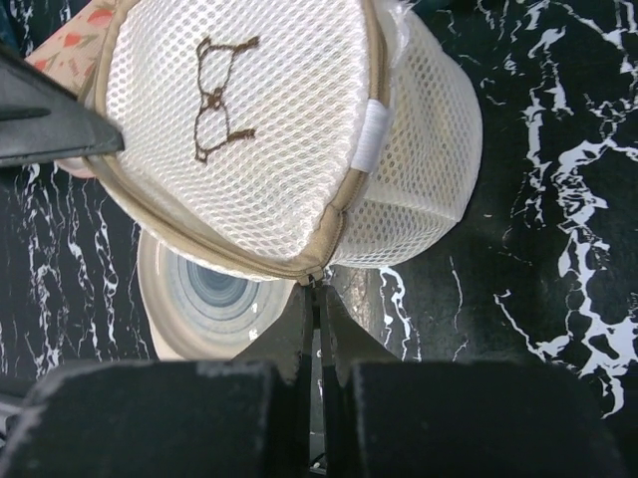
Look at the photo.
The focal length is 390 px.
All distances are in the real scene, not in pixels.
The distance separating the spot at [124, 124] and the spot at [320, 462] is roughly 186 millimetres.
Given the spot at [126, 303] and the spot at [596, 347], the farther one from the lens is the spot at [126, 303].
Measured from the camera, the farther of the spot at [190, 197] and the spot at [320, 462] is the spot at [190, 197].
